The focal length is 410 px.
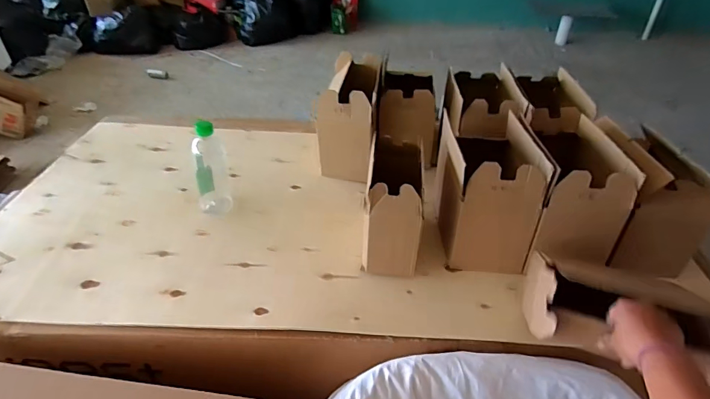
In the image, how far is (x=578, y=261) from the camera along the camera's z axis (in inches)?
29.10

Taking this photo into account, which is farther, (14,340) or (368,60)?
(368,60)

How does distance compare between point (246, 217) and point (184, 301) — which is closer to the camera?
point (184, 301)

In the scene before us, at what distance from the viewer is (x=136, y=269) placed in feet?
2.46

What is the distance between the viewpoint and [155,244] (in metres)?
0.80

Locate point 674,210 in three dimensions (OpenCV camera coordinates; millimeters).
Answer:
(562, 19, 727)

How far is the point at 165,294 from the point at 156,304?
20mm

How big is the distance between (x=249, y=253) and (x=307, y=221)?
132mm

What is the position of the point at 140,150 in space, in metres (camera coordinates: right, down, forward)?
(-0.538, -0.122, 1.036)

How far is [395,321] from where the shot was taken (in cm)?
66.0

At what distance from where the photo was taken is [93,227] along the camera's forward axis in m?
0.83

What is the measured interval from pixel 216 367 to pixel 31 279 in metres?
0.36

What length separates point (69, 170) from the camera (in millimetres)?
963

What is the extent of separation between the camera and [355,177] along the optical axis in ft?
3.10

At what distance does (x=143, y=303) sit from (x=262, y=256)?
0.696ft

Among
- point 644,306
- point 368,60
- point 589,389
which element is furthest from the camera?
point 368,60

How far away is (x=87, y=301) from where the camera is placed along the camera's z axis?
2.279ft

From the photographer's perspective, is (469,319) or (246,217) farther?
(246,217)

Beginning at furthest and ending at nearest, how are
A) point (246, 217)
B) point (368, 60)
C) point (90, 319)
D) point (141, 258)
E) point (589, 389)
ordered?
point (368, 60) → point (246, 217) → point (141, 258) → point (90, 319) → point (589, 389)

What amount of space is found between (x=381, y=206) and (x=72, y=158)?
0.81m

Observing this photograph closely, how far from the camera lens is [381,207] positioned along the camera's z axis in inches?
26.18

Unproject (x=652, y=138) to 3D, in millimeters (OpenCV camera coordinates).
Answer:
(578, -118, 802)

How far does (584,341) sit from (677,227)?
349mm
